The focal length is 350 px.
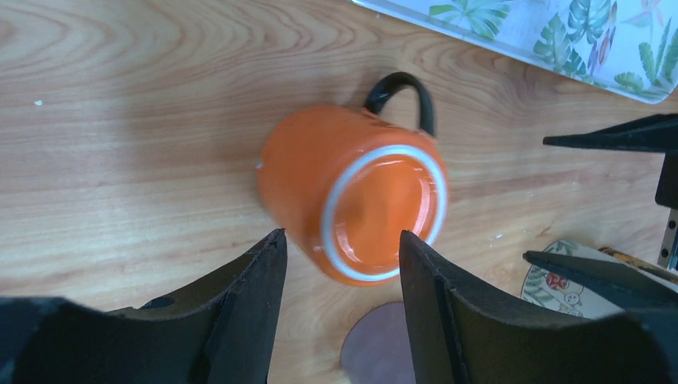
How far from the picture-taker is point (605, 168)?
0.400 metres

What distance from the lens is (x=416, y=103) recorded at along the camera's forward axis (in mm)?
255

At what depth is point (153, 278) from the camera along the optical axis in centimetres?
21.0

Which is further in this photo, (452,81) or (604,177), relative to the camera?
(604,177)

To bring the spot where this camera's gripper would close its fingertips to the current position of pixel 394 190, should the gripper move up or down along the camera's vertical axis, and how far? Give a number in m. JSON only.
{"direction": "up", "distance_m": 0.020}

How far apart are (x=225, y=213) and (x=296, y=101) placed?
0.272ft

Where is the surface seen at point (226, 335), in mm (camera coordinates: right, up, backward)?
(-24, -29, -71)

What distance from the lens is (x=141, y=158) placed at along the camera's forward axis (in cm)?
18.7

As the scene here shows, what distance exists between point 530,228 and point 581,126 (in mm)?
117

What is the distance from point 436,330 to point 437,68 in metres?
0.214

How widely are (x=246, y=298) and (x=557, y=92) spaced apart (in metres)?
0.347

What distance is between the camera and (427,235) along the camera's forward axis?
0.567ft

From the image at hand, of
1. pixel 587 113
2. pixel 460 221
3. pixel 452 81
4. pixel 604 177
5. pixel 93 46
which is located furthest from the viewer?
pixel 604 177

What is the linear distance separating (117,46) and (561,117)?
36.3 cm

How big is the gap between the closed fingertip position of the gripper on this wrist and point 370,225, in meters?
0.016

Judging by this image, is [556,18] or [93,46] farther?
[556,18]

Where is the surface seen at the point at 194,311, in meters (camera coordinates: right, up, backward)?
(-0.027, -0.021, -0.063)

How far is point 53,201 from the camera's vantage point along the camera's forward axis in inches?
6.91

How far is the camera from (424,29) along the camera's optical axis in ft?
0.784

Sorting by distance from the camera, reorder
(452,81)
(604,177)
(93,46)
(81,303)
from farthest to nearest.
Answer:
(604,177) > (452,81) > (81,303) > (93,46)

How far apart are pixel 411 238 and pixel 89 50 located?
0.568ft

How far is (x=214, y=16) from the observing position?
181mm

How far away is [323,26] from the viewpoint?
20.8cm

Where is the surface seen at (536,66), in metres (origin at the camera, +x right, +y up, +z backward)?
(0.166, 0.112, -0.297)

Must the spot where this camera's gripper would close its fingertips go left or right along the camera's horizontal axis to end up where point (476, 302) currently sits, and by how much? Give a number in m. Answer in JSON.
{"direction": "right", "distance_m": 0.030}

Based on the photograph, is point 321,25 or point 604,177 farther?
point 604,177

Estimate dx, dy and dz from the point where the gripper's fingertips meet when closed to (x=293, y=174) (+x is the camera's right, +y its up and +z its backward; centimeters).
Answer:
(-2.3, 2.8, -1.8)
